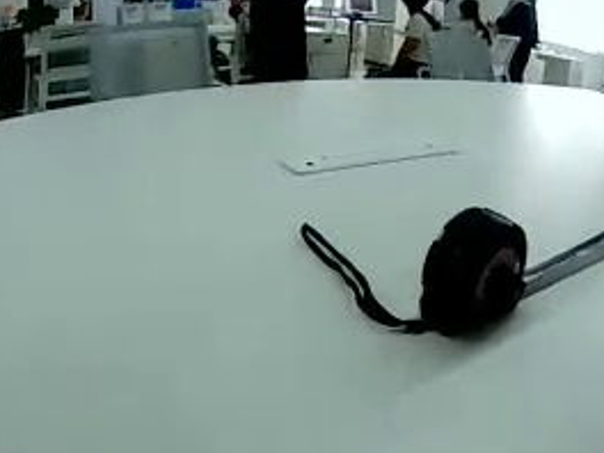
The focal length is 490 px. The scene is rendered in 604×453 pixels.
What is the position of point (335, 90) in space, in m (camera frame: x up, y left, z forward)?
(0.341, -0.079, 1.178)

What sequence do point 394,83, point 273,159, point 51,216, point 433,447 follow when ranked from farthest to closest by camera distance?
point 394,83 > point 273,159 > point 51,216 > point 433,447

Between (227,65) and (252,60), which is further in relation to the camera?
(227,65)

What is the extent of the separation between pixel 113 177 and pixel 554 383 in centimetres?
55.4

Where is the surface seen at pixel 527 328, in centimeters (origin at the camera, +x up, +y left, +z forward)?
(-7.9, -17.7, 34.7)

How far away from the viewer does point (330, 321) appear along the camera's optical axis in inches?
13.85

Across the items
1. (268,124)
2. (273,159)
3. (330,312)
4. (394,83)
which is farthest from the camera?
(394,83)

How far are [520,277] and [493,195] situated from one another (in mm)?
273

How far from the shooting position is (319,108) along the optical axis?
38.48 inches

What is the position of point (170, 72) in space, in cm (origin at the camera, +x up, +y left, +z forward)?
(55.7, 47.7, 164.2)

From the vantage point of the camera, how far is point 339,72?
147.29 inches

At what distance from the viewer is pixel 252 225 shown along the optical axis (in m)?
0.487

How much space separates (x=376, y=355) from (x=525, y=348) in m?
0.115

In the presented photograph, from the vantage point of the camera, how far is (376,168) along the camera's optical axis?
0.660 metres

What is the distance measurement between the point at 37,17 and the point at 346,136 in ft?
10.503

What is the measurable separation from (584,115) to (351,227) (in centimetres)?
118.3

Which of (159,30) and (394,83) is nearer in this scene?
(394,83)

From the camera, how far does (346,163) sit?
672 mm

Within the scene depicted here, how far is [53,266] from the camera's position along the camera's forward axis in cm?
40.4

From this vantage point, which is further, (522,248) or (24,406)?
(522,248)

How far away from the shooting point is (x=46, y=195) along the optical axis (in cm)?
54.6

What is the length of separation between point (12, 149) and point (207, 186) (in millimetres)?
422

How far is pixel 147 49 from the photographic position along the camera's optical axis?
1.595m
